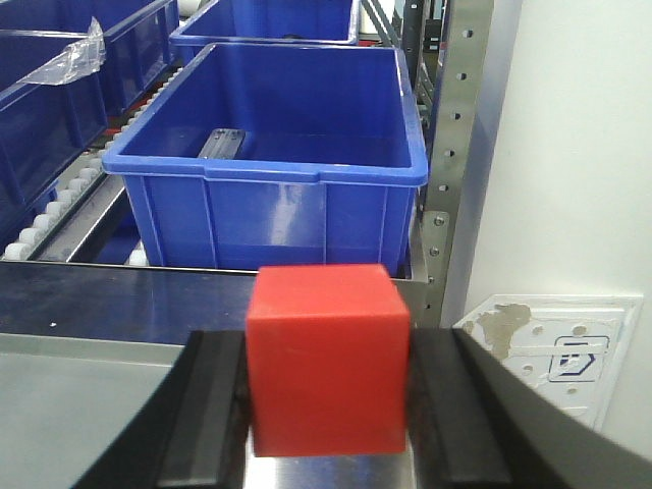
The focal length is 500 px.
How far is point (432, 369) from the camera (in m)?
0.096
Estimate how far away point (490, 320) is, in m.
0.846
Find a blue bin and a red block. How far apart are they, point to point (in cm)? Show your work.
Blue bin: pixel (270, 173), depth ≈ 51.9 cm
Red block: pixel (328, 356), depth ≈ 10.1 cm
Difference across the image ≈ 9.9 cm
Depth difference = 51.9 - 10.1 = 41.8 cm
Distance = sqrt(difference across the image^2 + depth difference^2) = sqrt(9.9^2 + 41.8^2) = 43.0 cm
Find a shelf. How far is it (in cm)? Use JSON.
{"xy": [449, 153], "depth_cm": 66.7}
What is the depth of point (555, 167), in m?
0.747
